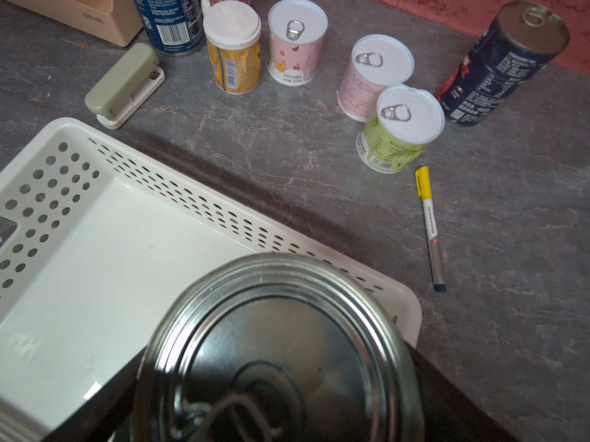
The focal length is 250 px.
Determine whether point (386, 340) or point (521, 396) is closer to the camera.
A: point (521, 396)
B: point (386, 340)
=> B
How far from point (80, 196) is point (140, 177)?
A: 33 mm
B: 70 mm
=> B
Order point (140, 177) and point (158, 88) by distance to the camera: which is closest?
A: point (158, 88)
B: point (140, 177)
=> B
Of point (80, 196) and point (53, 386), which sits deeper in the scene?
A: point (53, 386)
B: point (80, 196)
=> B
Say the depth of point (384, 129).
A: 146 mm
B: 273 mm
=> B
